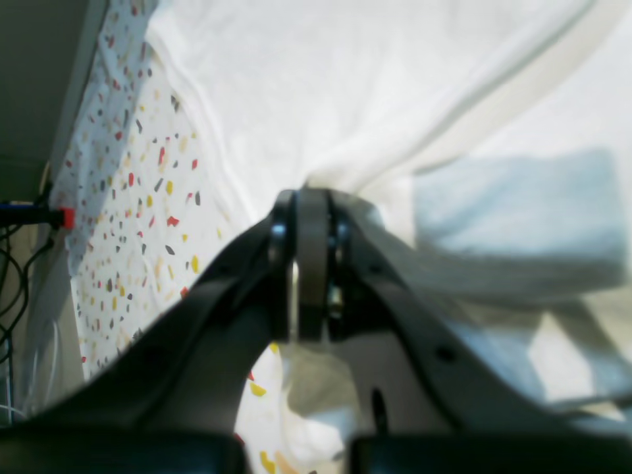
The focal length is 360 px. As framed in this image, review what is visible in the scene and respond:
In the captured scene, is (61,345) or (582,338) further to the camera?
(61,345)

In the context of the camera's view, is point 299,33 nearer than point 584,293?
No

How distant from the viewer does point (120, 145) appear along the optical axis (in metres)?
0.34

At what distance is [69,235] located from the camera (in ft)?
1.53

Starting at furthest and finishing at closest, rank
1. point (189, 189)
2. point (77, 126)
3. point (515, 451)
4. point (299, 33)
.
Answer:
1. point (77, 126)
2. point (189, 189)
3. point (299, 33)
4. point (515, 451)

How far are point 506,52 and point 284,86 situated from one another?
0.10 metres

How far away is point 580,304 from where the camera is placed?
0.10 m

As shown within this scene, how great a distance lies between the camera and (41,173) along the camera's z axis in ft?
1.81

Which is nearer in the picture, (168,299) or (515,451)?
(515,451)

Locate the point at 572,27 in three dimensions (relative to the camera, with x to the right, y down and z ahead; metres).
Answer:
(0.070, -0.058, 0.099)

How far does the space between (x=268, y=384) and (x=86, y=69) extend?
0.46 meters

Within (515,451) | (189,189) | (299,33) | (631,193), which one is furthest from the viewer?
(189,189)

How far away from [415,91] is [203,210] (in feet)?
0.51

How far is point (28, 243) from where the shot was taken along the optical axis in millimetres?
648

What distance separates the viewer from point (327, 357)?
0.519 feet

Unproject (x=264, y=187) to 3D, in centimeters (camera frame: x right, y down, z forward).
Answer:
(-2.7, -2.6, 18.8)

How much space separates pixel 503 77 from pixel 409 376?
0.10 m

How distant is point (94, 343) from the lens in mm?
384

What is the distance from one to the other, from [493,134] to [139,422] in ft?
0.39

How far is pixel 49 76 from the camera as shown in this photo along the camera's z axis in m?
0.46

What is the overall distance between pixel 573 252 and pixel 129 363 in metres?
0.11

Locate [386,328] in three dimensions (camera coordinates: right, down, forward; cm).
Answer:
(1.5, 1.9, 7.5)

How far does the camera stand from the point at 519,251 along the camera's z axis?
0.348ft
